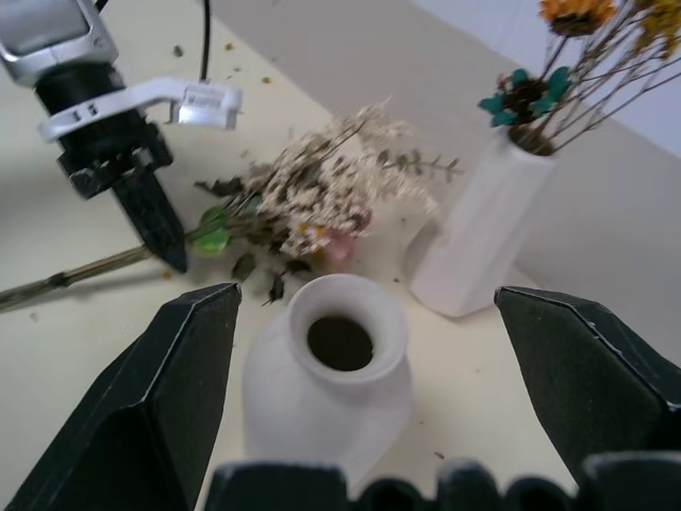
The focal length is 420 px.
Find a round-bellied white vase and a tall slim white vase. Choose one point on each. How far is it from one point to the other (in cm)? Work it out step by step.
Round-bellied white vase: at (309, 410), depth ≈ 16.9 cm
Tall slim white vase: at (458, 260), depth ≈ 32.6 cm
Gap across the image ≈ 12.1 cm
Depth gap = 32.6 - 16.9 = 15.7 cm
Total distance = sqrt(gap across the image^2 + depth gap^2) = sqrt(12.1^2 + 15.7^2) = 19.8 cm
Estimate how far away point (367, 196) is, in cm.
32.5
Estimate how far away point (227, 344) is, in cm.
9.7
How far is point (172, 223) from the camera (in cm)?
28.0
